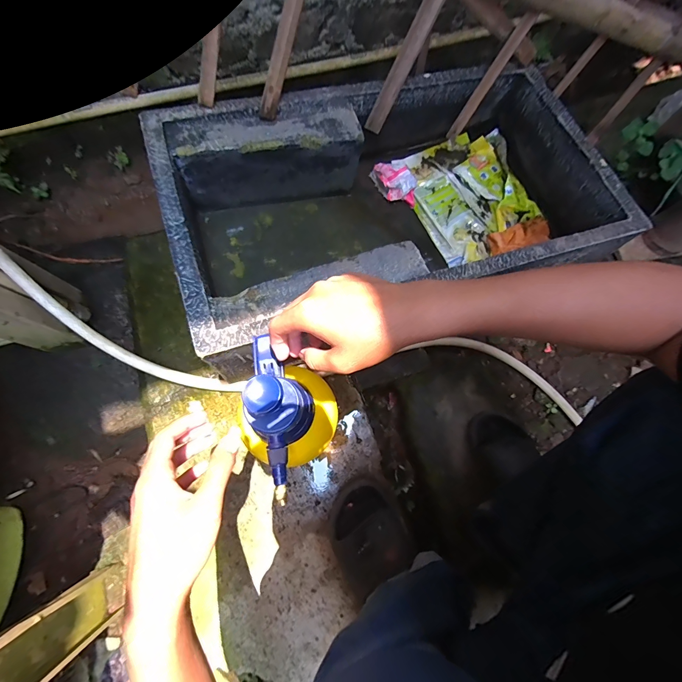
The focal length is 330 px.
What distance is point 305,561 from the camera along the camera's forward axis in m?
0.519

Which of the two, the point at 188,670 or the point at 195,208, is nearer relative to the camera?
the point at 188,670

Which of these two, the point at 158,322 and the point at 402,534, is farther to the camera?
the point at 158,322

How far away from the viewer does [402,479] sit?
0.622m

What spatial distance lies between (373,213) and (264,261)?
0.854 ft

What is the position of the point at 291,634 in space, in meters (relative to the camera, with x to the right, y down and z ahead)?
(-0.075, 0.444, 0.492)

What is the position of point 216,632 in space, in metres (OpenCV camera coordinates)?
(-0.187, 0.440, 0.492)

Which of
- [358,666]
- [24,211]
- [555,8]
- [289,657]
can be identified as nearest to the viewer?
[358,666]

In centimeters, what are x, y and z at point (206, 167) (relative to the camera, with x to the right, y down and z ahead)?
(-22.9, -29.5, 55.3)

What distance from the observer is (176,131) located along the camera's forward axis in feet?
1.721

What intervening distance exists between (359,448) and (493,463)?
0.228m

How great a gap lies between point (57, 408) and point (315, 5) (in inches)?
38.17

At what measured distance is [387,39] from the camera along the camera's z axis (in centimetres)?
78.4

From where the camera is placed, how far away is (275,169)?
0.604 metres

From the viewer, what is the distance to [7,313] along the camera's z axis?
0.461 meters

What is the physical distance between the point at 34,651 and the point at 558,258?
3.075 feet

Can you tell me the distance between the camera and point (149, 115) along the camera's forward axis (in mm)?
514

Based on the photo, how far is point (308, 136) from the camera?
1.827 ft

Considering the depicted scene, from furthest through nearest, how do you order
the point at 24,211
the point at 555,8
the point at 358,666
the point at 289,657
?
1. the point at 24,211
2. the point at 555,8
3. the point at 289,657
4. the point at 358,666

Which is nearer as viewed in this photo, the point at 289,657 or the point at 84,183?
the point at 289,657

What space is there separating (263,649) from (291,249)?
66.0cm

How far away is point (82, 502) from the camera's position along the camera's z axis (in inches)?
25.40

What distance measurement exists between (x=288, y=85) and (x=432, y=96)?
0.377 m
